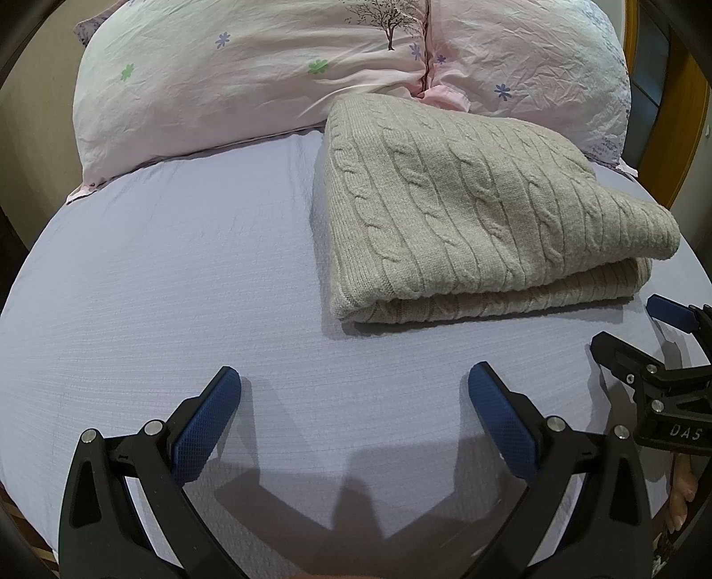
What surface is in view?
It is a bed covered with a pale lavender sheet.
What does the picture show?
A folded beige cable-knit item lies on a bed in front of floral pillows, with black and blue gripper fingers reaching in from the edges.
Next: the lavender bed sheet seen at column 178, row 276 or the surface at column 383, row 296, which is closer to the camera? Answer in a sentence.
That would be the surface at column 383, row 296.
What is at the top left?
A white pillow with a floral print
